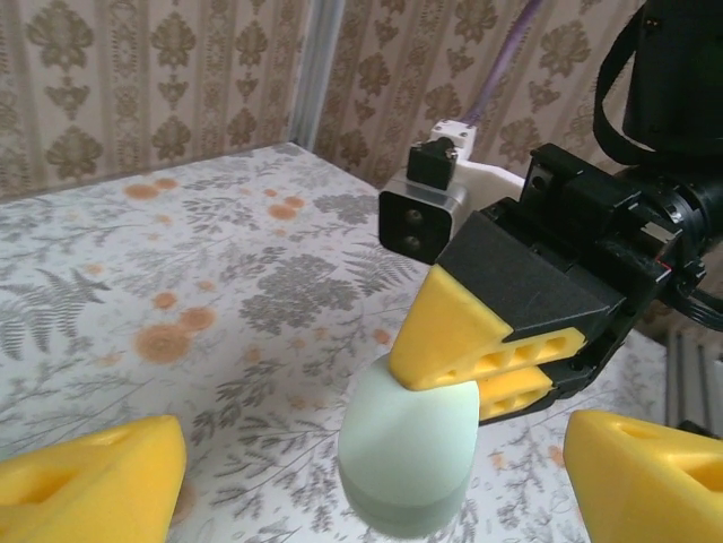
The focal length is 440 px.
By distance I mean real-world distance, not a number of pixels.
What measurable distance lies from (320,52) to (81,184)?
1.518 feet

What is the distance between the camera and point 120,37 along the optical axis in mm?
526

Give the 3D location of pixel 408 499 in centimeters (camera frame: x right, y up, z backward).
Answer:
(1.1, -5.9, -11.5)

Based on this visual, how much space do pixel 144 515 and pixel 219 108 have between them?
28.44 inches

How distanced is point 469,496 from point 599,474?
12.14 inches

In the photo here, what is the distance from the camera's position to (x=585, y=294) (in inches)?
5.46

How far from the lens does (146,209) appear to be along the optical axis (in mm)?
536

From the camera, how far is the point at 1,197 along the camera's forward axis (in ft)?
1.649

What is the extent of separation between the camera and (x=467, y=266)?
149 mm

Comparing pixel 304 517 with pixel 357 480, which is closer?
pixel 357 480

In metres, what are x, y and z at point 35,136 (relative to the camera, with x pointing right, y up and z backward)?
(-0.382, 0.157, -0.503)

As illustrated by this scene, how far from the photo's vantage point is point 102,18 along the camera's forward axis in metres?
0.501

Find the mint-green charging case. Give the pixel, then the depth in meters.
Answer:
(404, 458), 0.122 meters

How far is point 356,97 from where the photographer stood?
2.648ft

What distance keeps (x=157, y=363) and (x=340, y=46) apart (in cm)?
65.2

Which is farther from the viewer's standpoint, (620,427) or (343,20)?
(343,20)

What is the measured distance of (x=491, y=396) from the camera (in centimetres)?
16.2

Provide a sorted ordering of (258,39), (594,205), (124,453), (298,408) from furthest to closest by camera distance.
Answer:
1. (258,39)
2. (298,408)
3. (594,205)
4. (124,453)
